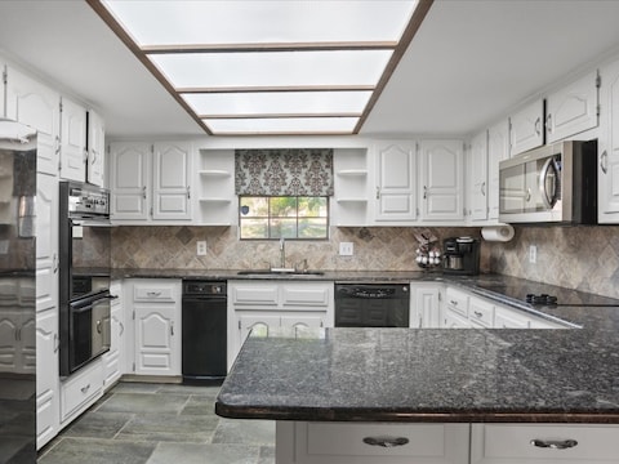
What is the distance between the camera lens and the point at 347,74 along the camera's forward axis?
2.51m

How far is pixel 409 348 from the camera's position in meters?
1.45

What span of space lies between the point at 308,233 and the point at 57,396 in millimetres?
2621

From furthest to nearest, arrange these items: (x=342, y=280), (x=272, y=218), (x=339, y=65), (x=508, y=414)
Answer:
(x=272, y=218) → (x=342, y=280) → (x=339, y=65) → (x=508, y=414)

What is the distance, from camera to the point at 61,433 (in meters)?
2.72

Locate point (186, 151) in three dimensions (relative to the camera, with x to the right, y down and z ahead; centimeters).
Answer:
(-113, -74, 403)

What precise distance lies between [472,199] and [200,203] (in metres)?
2.47

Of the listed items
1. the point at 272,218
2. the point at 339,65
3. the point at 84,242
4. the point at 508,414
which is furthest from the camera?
the point at 272,218

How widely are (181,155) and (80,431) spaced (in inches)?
92.9

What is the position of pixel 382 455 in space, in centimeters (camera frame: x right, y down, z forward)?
(17, 54, 109)

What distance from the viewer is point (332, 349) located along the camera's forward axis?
1.41 metres

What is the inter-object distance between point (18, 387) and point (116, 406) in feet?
4.98

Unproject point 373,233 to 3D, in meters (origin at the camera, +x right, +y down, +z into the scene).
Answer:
(0.62, 0.02, 4.48)

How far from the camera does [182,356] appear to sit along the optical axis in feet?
12.3

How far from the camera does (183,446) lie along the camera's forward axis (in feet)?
8.65

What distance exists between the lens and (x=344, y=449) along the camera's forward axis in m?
1.08

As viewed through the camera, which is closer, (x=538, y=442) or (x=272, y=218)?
(x=538, y=442)

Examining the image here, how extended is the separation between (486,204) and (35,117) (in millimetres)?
3278

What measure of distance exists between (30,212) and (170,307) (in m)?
1.94

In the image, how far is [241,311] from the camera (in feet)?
12.4

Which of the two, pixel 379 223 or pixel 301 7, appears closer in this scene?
pixel 301 7

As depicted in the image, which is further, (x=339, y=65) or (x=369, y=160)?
(x=369, y=160)

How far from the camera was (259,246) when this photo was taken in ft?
14.6
